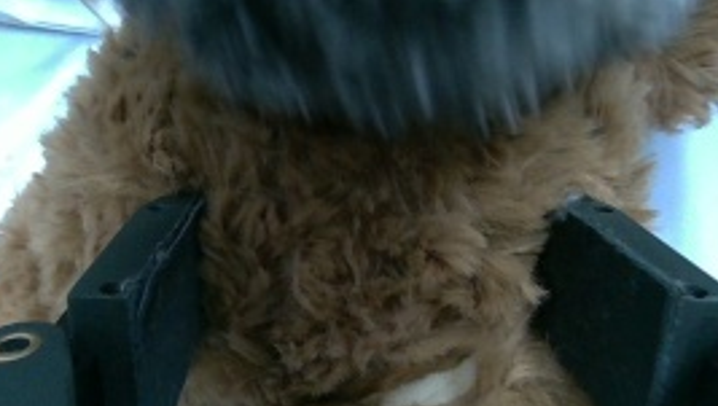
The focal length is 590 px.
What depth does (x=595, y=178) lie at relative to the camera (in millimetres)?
98

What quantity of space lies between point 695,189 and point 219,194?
184mm

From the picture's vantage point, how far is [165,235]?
0.248 feet

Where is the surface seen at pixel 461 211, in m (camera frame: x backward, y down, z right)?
(-0.085, 0.001, 0.014)

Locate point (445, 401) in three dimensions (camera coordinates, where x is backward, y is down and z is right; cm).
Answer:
(-8.3, 2.8, 1.2)

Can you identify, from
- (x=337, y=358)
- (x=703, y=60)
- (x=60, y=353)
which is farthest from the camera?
(x=703, y=60)

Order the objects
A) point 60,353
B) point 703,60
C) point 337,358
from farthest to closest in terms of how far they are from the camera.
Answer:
1. point 703,60
2. point 337,358
3. point 60,353

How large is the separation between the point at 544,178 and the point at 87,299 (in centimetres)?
6.7

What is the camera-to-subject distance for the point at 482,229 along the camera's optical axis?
0.09 meters

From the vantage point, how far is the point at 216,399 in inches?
3.40

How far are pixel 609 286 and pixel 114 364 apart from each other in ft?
0.20

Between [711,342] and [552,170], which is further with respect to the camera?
[552,170]

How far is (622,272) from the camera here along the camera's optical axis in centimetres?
7.5

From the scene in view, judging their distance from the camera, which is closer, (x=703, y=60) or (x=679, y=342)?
(x=679, y=342)

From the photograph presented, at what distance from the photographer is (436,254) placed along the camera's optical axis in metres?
0.08

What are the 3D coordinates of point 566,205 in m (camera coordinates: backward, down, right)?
(-0.090, 0.000, 0.031)

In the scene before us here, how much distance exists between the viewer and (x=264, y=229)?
0.277ft

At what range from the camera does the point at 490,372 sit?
83 mm

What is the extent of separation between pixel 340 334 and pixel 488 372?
0.070ft

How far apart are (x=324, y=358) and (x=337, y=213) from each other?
2.0cm

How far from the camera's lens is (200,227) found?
87 millimetres

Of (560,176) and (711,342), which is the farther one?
(560,176)
